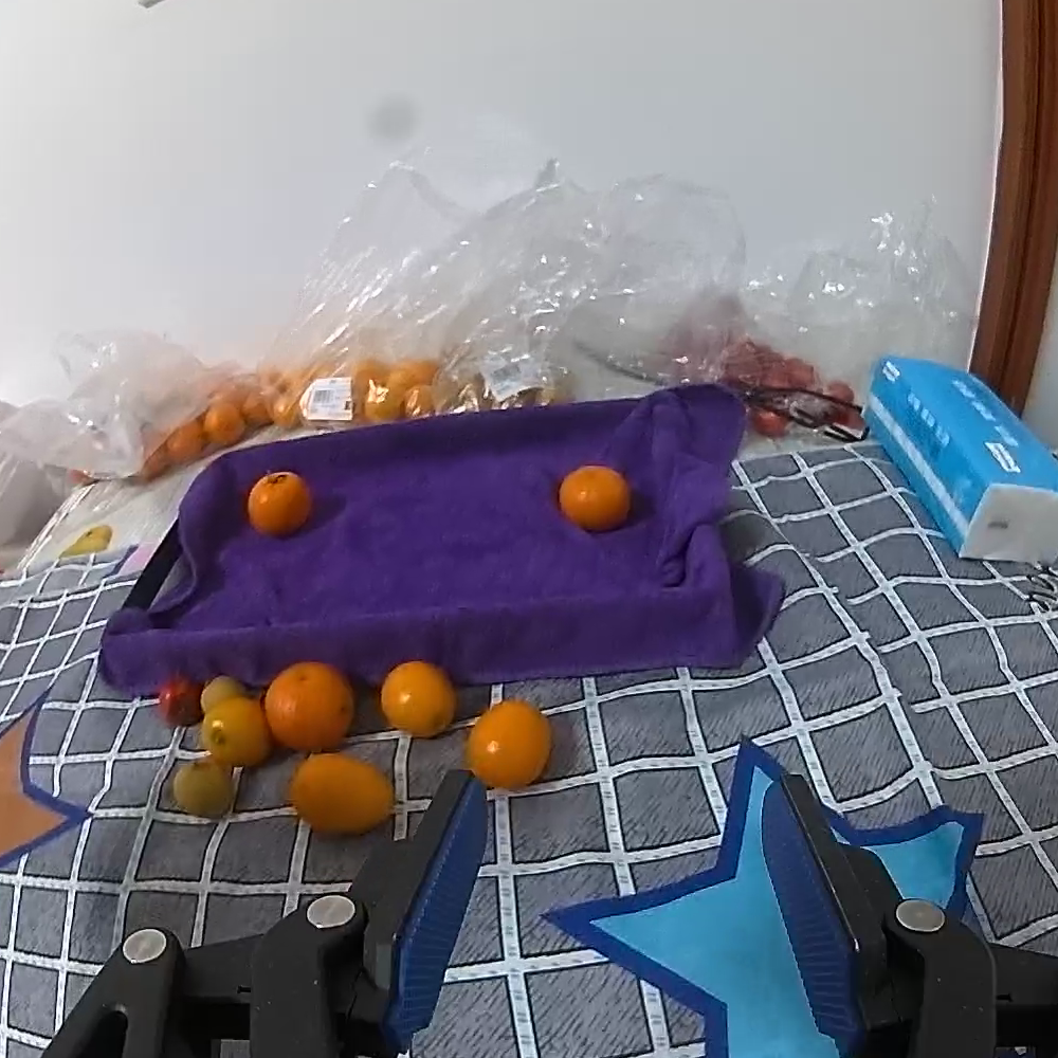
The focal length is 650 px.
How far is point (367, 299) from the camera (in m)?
0.465
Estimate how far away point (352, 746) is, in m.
0.266
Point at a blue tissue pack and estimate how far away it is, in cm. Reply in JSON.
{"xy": [989, 481], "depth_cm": 30.3}
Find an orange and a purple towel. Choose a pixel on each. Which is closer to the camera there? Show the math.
Orange: at (507, 749), depth ≈ 24.2 cm
Purple towel: at (437, 548), depth ≈ 35.9 cm
Comparison: 24.2 < 35.9
Closer: orange
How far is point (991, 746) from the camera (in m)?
0.247
